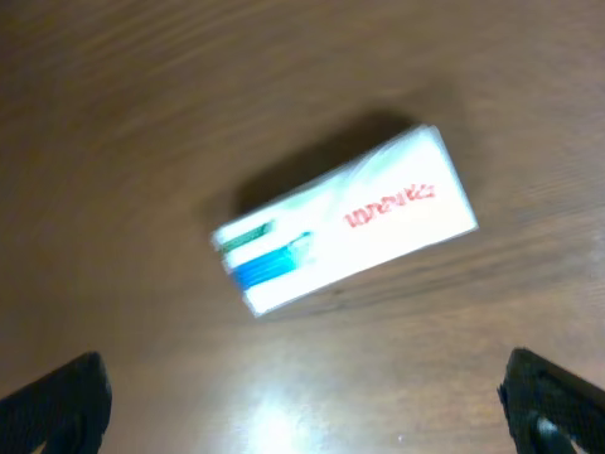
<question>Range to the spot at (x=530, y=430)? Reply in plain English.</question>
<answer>The depth is 8.4 centimetres.</answer>
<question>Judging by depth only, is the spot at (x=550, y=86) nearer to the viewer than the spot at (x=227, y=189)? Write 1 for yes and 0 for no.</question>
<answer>1</answer>
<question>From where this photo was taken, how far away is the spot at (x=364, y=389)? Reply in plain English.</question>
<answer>25.6 centimetres, roughly.</answer>
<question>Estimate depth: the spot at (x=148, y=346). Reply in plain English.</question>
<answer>I'd say 29.3 centimetres.</answer>
